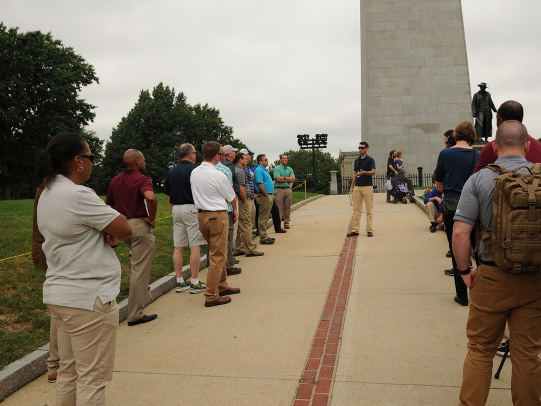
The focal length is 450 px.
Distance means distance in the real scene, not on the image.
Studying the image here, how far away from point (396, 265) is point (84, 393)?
555cm

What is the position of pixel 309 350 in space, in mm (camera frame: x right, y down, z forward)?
(351, 1343, 4112)

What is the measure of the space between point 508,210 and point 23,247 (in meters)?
7.04

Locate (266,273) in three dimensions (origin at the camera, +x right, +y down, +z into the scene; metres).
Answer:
(-0.06, 1.10, 7.09)

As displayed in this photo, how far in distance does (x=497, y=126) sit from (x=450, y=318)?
2.44 m

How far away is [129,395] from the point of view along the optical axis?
11.3 ft

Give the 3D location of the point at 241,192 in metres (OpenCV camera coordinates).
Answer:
(-0.48, -0.18, 7.54)

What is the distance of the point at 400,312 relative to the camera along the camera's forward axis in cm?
498

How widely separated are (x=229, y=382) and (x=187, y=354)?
718mm

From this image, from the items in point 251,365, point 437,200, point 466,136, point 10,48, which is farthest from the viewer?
point 10,48

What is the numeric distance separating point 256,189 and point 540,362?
727 centimetres

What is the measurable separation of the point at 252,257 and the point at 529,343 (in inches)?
239

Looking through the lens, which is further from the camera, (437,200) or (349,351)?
(437,200)

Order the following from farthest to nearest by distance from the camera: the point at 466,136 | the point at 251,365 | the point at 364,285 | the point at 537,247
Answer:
the point at 364,285
the point at 466,136
the point at 251,365
the point at 537,247

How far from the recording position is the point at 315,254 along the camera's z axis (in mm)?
8260

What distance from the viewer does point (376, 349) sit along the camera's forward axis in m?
4.07

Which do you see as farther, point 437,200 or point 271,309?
point 437,200

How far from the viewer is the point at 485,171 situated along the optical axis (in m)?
2.67

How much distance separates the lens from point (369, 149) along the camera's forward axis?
27.4 metres

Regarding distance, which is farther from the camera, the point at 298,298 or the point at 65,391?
the point at 298,298

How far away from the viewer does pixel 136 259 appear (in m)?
5.00

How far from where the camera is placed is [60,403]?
8.62ft

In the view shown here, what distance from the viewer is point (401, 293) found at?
18.7ft
